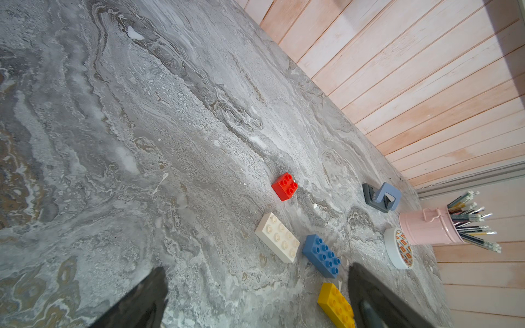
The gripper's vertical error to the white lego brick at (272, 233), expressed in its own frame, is 9.8 cm down.
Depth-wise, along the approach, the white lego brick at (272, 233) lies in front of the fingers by 12.3 cm.
